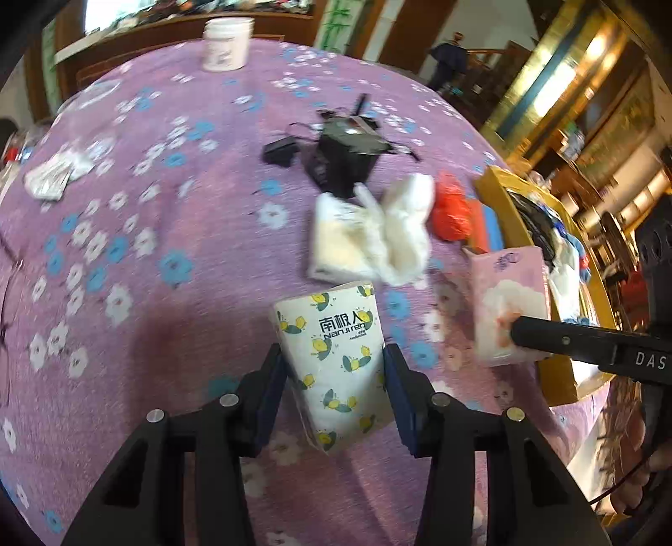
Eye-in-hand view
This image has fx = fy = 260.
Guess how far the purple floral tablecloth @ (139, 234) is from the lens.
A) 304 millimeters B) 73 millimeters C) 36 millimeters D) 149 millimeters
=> D
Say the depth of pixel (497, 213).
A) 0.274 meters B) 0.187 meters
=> A
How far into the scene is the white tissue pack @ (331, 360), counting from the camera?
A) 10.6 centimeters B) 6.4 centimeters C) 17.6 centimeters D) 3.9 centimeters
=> A
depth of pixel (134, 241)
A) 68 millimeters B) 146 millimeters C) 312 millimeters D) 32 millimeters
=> B
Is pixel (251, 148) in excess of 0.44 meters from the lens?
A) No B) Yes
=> A
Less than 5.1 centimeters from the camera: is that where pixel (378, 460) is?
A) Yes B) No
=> B
